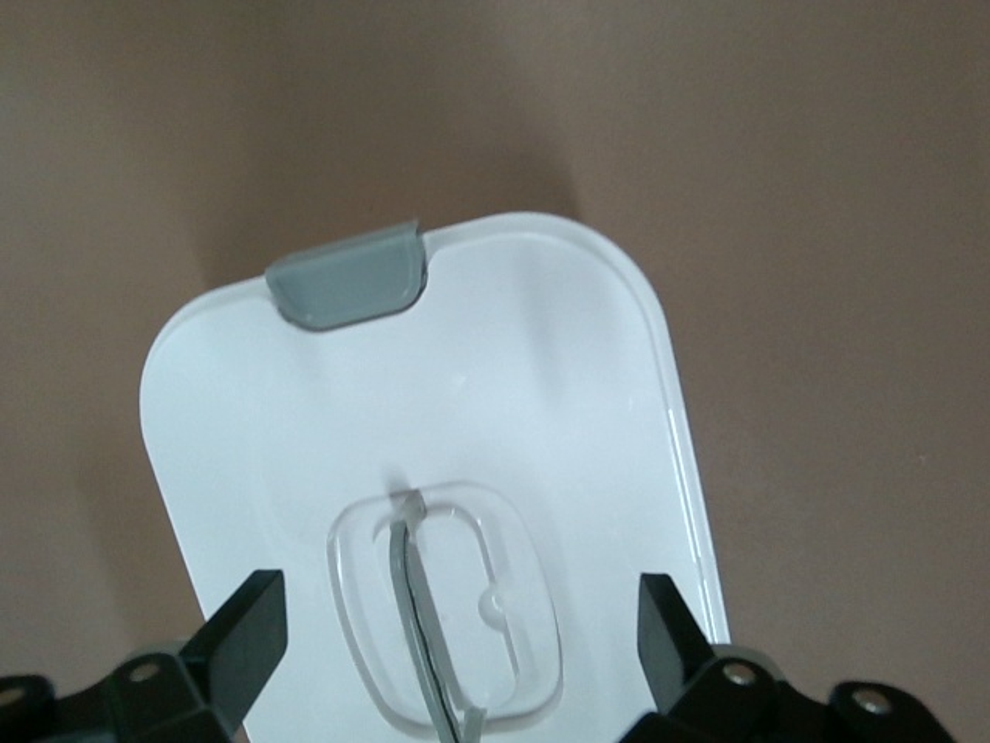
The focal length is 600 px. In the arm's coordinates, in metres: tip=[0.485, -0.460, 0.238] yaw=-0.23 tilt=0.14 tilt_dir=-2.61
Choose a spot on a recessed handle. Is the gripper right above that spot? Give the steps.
Recessed handle: pixel (440, 612)
Where the gripper would land: (496, 486)
Gap right in the image ≈ -0.028 m
Gap up in the image ≈ -0.064 m
Image right, in the arm's axes = (cos(yaw), sin(yaw)) = (cos(-0.23), sin(-0.23)) = (0.974, -0.228)
Image up, in the arm's axes = (-sin(yaw), cos(yaw)) = (0.228, 0.974)
Move = gap right × image right + gap up × image up = -0.028 × (0.974, -0.228) + (-0.064) × (0.228, 0.974) = (-0.042, -0.056) m
New position = tip + move = (0.485, -0.460) + (-0.042, -0.056) = (0.443, -0.516) m
Distance to move = √((-0.042)² + (-0.056)²) = 0.070 m
Lined up (within 0.02 m)? 0.070 ≥ 0.02, so no
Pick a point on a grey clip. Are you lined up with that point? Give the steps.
Grey clip: pixel (350, 277)
Where the gripper would land: (496, 486)
Gap right in the image ≈ -0.055 m
Gap up in the image ≈ 0.088 m
Image right, in the arm's axes = (cos(yaw), sin(yaw)) = (cos(-0.23), sin(-0.23)) = (0.974, -0.228)
Image up, in the arm's axes = (-sin(yaw), cos(yaw)) = (0.228, 0.974)
Move = gap right × image right + gap up × image up = -0.055 × (0.974, -0.228) + 0.088 × (0.228, 0.974) = (-0.034, 0.098) m
New position = tip + move = (0.485, -0.460) + (-0.034, 0.098) = (0.451, -0.362) m
Distance to move = √((-0.034)² + 0.098²) = 0.104 m
Lined up (within 0.02 m)? 0.104 ≥ 0.02, so no
